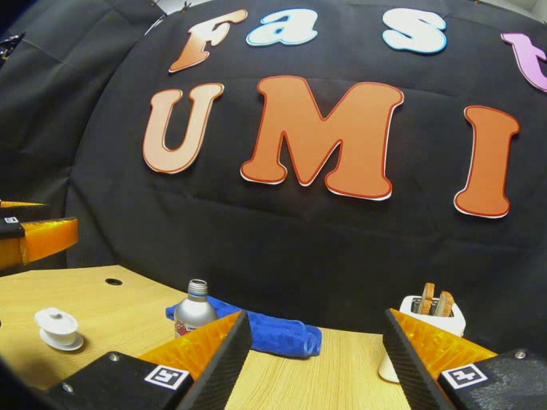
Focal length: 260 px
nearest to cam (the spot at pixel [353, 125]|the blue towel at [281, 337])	blue towel at [281, 337]
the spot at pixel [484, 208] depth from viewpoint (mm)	438
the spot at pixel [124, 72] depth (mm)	775
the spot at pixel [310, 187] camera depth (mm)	581
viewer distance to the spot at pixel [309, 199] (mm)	582
